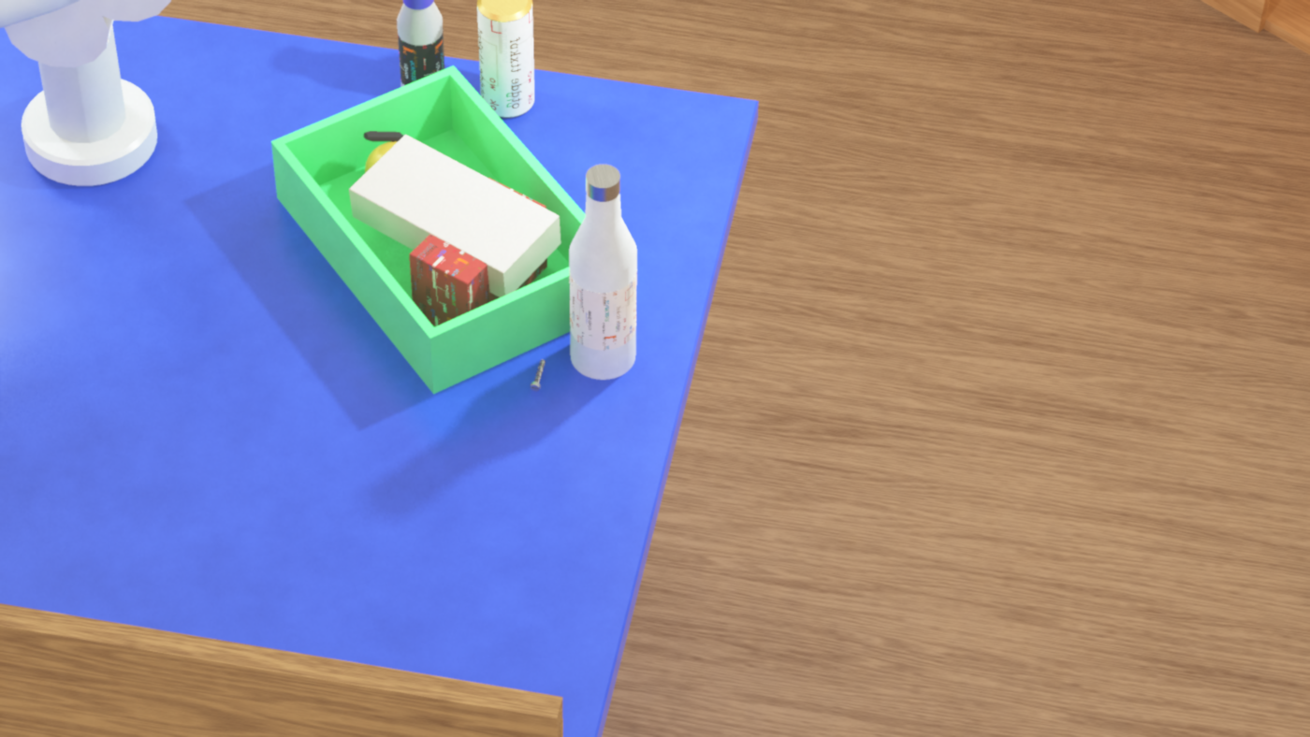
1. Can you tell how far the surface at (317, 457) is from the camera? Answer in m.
About 2.80 meters
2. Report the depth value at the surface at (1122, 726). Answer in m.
About 3.42 meters
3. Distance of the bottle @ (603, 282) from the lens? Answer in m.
About 2.78 meters
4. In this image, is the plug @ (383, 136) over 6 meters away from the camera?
No
